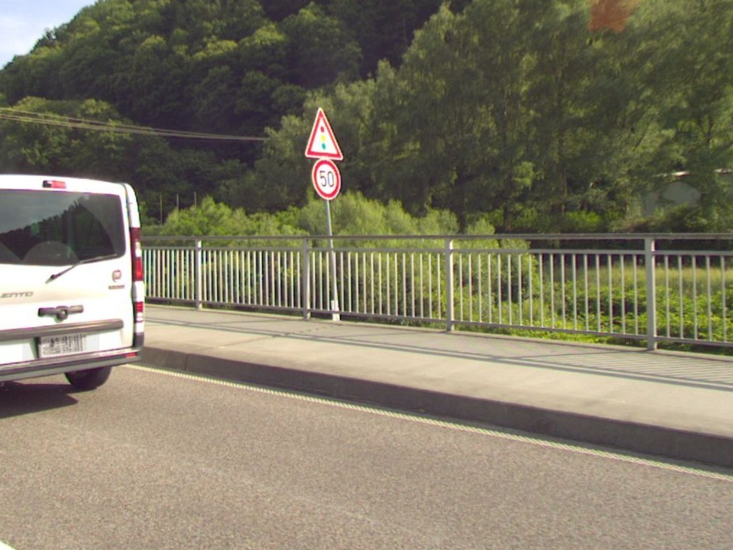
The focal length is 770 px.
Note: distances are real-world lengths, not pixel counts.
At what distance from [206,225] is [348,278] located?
5.02m

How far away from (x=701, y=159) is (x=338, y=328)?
2305 inches

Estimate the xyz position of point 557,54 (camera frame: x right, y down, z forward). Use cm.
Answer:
(1654, -1876, 6854)

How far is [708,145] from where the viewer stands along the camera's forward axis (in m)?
66.4

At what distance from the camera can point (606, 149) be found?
6485 cm

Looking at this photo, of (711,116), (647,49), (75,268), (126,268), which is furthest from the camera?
(647,49)

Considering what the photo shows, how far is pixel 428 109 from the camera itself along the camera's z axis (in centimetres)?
7519

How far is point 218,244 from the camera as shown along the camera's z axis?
20.1ft

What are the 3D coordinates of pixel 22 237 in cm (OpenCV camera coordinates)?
(-224, -22, 479)

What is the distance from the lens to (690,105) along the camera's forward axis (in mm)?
65650

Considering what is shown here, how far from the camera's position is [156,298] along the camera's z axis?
5.52 meters

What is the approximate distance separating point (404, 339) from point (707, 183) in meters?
60.2

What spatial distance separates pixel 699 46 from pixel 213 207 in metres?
63.2

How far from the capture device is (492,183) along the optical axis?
236 feet

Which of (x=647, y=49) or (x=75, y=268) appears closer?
(x=75, y=268)

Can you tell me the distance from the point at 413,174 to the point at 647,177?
21.2m

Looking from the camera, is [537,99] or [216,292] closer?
[216,292]

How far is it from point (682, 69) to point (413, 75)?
25.0 metres

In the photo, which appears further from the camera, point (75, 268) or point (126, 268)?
point (126, 268)

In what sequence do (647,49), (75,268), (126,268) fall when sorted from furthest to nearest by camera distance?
1. (647,49)
2. (126,268)
3. (75,268)

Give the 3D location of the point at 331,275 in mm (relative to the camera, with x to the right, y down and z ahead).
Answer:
(-520, 11, 11025)

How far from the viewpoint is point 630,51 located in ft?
221

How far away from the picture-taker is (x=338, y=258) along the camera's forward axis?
10.9 metres
